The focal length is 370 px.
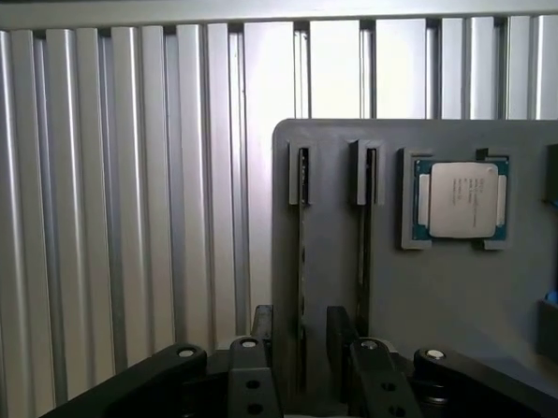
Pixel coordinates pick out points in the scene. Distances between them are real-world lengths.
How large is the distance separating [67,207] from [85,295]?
58 mm

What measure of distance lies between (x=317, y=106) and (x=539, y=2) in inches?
5.76

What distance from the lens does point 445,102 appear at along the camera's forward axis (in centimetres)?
22.6

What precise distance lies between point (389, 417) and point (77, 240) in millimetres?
217

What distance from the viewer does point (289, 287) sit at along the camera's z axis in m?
0.225

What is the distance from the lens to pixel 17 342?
0.757 feet

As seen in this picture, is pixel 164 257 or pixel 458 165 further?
pixel 164 257

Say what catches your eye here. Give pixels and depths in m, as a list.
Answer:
- ram (301, 265): 0.218 m
- grey holder plate (440, 302): 0.223 m
- processor chip (459, 198): 0.207 m

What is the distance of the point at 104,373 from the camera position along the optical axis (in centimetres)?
23.1

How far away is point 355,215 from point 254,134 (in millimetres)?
78

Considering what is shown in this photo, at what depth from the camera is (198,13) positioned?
22.2cm

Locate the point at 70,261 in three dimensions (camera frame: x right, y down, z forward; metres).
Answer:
(-0.132, 0.033, 0.229)

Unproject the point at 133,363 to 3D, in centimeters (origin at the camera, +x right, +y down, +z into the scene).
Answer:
(-9.3, 9.9, 23.0)

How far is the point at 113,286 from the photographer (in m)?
0.231

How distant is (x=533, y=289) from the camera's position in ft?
0.733

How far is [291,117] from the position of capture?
0.739ft
